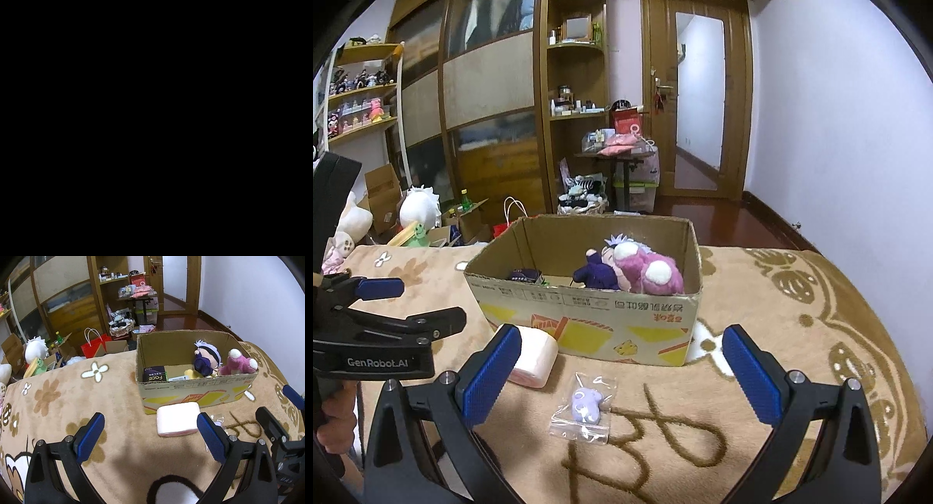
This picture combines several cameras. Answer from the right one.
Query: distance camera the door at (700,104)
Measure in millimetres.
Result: about 1558 millimetres
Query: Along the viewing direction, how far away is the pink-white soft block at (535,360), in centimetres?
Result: about 20.3 centimetres
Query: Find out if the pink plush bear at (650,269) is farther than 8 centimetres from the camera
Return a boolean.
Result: true
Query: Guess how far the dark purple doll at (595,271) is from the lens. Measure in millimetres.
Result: about 266 millimetres
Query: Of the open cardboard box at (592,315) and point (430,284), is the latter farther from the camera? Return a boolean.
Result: true
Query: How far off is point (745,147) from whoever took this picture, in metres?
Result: about 1.691 metres
